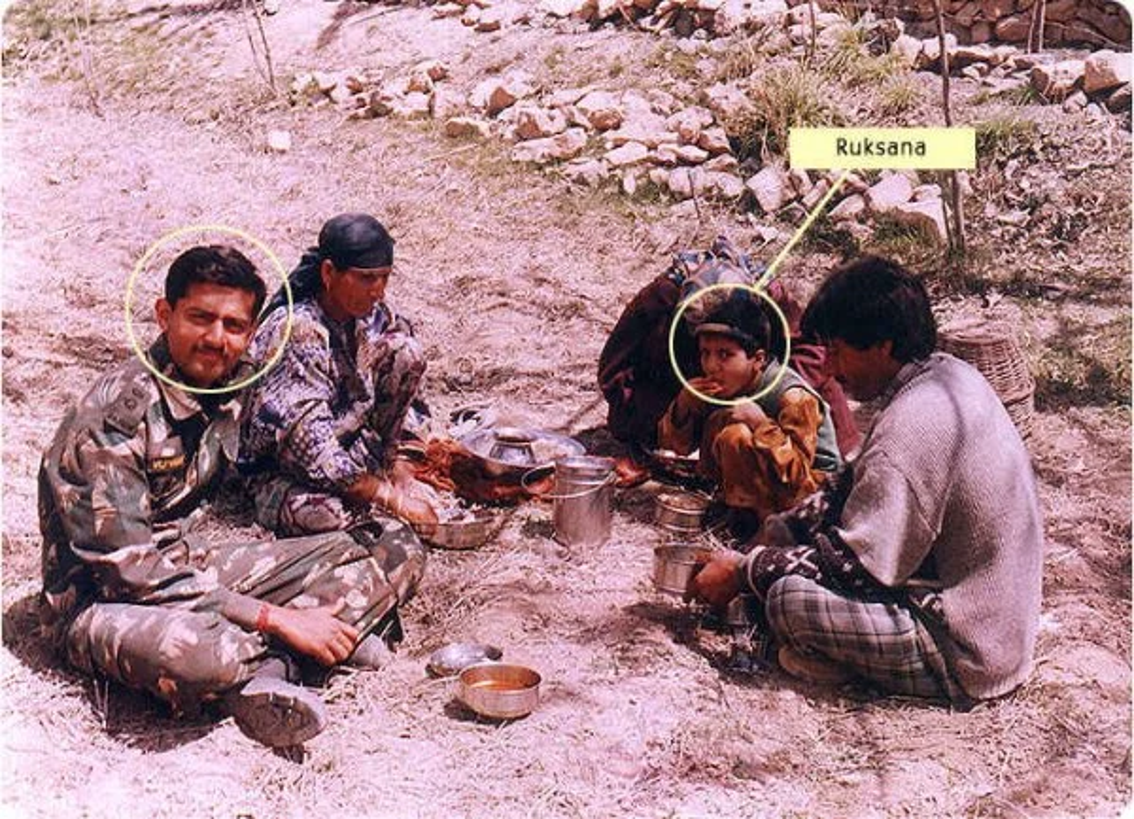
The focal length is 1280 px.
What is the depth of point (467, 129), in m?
8.898
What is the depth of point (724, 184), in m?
7.729
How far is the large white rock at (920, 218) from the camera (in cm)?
686.3
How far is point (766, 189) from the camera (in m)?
7.543
